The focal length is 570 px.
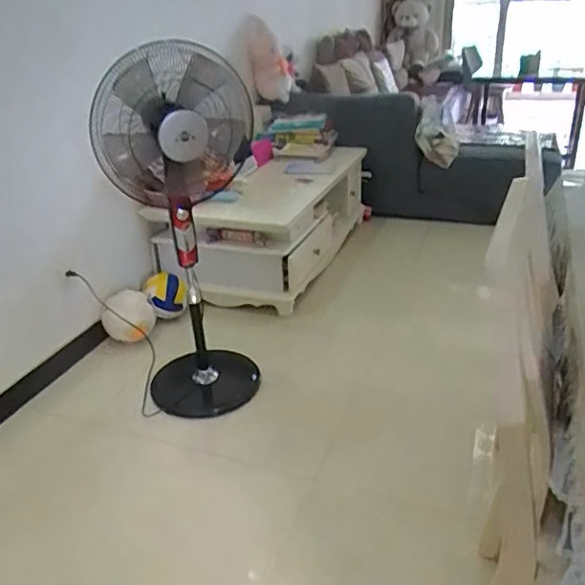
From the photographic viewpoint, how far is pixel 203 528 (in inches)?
61.52

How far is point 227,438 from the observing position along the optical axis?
1.812 metres

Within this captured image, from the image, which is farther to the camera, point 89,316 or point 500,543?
point 89,316

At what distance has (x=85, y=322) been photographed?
226.8cm

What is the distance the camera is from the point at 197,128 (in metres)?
1.455

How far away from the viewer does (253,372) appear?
212.4 centimetres

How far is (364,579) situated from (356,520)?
183 mm

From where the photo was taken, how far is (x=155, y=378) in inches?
79.08

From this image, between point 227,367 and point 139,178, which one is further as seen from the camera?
point 227,367

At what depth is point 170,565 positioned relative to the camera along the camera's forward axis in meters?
1.487

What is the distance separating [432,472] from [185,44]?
1442mm

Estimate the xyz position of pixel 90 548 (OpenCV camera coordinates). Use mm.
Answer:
(-539, 681, 1511)

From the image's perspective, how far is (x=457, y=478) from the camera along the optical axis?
1771 mm

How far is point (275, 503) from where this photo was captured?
1612mm

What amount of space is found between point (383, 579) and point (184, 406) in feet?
2.810

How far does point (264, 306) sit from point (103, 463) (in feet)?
3.229

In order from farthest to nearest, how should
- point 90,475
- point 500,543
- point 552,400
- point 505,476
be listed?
point 90,475
point 505,476
point 500,543
point 552,400

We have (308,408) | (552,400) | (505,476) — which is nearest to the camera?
(552,400)

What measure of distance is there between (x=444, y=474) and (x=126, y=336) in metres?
1.291

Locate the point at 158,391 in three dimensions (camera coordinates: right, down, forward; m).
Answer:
(-0.470, 0.346, 1.984)

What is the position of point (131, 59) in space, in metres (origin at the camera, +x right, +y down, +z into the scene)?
(-0.421, -0.609, 1.483)

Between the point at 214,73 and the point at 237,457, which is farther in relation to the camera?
the point at 237,457

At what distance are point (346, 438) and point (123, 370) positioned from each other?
0.844m
